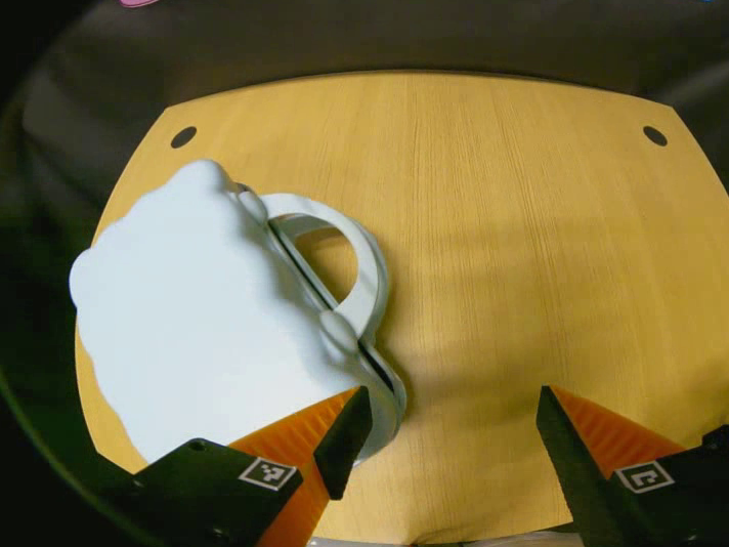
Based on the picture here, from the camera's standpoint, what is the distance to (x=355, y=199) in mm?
362

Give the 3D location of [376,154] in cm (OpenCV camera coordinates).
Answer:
(0.8, -16.9, 38.8)

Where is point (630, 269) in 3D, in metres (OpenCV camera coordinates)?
(0.298, -0.002, 0.283)

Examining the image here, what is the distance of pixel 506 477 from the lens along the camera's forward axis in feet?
0.765

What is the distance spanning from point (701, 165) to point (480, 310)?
552mm

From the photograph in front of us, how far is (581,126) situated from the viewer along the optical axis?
37.6cm

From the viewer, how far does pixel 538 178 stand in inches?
13.60

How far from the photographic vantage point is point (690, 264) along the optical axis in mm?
268

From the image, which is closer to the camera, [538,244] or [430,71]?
[538,244]

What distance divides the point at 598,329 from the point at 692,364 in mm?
156

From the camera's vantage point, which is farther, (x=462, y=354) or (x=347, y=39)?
(x=347, y=39)

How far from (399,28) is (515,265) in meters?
0.453

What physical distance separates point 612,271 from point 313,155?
1.320ft

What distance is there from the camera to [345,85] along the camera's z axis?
1.533ft

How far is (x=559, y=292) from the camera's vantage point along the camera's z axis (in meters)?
0.290

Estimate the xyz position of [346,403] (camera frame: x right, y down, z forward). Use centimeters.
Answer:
(-1.1, 6.7, 14.1)

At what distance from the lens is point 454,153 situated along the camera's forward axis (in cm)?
37.5

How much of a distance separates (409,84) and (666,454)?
57.4 centimetres

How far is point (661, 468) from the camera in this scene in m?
0.049

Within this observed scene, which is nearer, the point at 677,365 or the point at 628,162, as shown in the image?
the point at 677,365

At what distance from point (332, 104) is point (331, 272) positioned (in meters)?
0.312
